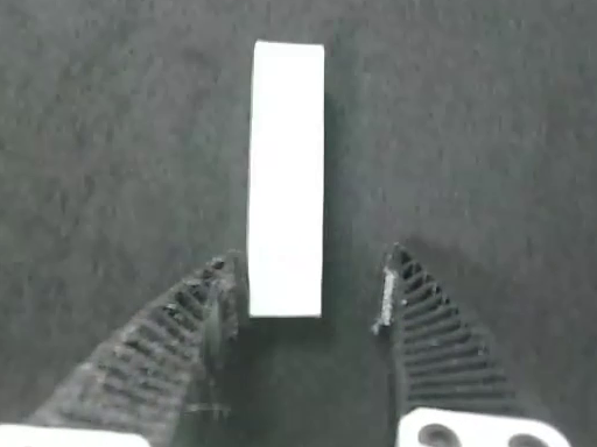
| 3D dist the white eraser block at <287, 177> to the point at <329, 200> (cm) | 2.5 |
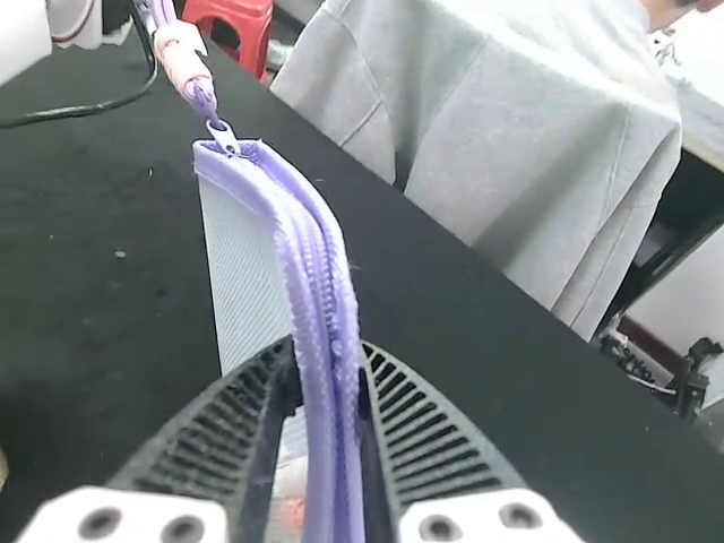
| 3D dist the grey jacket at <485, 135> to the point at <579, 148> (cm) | 11.1 |
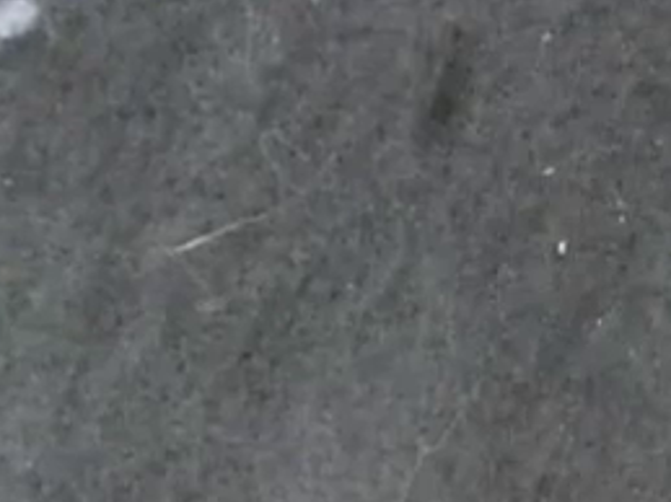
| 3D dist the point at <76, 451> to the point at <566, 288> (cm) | 6.8 |
